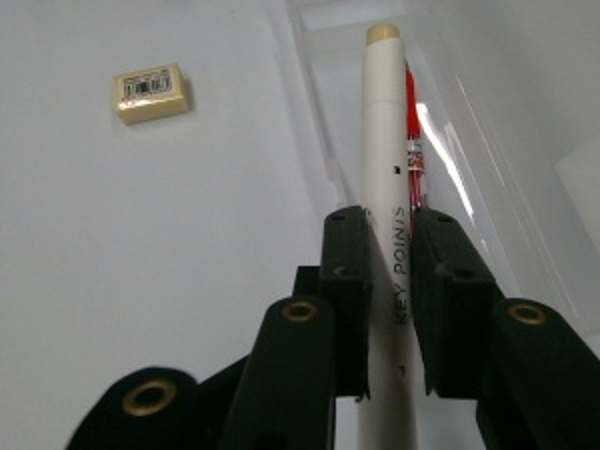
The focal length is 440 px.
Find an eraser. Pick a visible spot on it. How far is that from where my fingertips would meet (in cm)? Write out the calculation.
Where the fingertips would meet: pixel (377, 235), depth ≈ 11.2 cm
Eraser: pixel (151, 97), depth ≈ 20.9 cm
Forward = object depth − fingertip depth = 20.9 − 11.2 = 9.7 cm
Right of the fingertips ≈ -10.2 cm
Down from the fingertips ≈ -6.1 cm
Straight-line distance = √(forward² + right² + down²) = √(9.7² + (-10.2)² + (-6.1)²) = 15.3 cm
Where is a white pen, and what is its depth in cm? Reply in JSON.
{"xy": [387, 413], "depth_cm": 8.1}
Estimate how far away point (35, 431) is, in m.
0.163
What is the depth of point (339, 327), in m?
0.072
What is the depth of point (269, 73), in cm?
23.1
